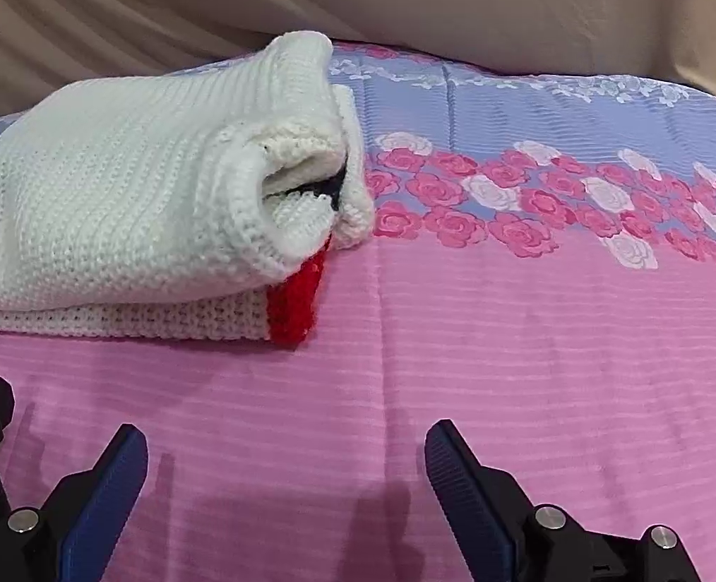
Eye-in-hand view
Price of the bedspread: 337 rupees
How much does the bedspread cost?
The bedspread costs 337 rupees.
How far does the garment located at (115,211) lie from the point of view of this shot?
~14.6 centimetres.
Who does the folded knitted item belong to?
The photo can't tell me who owns it.
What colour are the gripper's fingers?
Black with dark blue pads.
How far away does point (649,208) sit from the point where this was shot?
~26.2 centimetres.
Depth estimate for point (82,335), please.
~16.9 centimetres.
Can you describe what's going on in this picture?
A folded white knitted item with a bit of red trim lies on a pink and blue fabric patterned with roses. Beige cloth hangs or drapes behind it, and two dark gripper fingers reach in from the bottom of the view.
